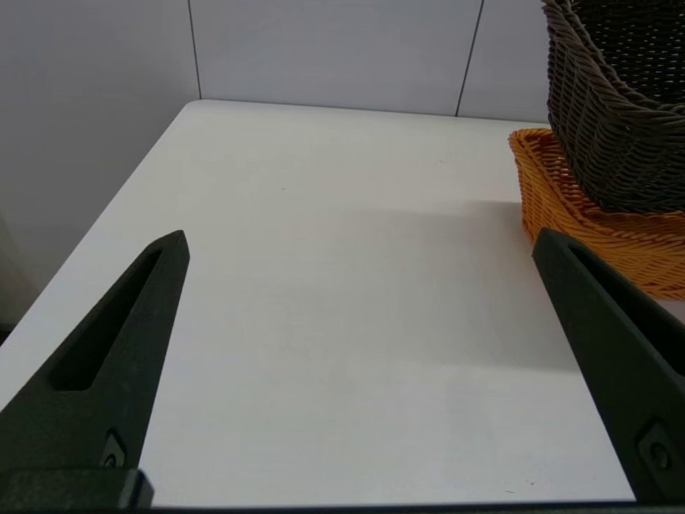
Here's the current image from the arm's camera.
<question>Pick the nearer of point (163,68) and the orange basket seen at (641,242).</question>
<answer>The orange basket seen at (641,242).</answer>
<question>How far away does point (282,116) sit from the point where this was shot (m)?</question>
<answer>Around 0.673 m.</answer>
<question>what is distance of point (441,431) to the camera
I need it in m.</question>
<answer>Around 0.304 m.</answer>
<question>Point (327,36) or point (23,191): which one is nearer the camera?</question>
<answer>Point (327,36).</answer>
